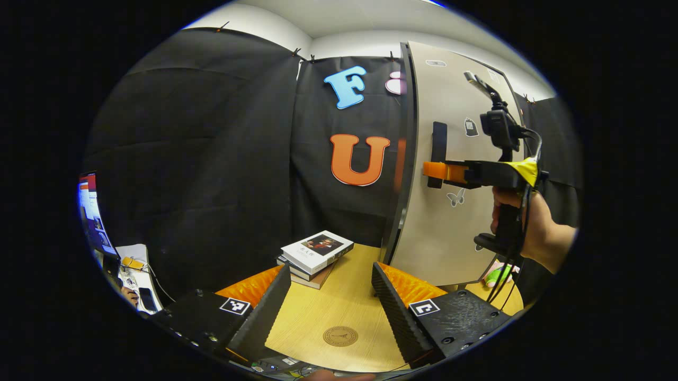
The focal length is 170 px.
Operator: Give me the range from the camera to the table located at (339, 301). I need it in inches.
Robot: 17 in
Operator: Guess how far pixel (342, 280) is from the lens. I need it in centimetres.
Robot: 55 cm
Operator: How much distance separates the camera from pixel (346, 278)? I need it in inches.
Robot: 22 in
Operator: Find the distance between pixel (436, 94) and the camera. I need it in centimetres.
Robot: 29 cm
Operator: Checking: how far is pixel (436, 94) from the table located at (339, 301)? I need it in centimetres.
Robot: 73 cm
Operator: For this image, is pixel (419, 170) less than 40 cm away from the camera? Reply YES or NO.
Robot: YES
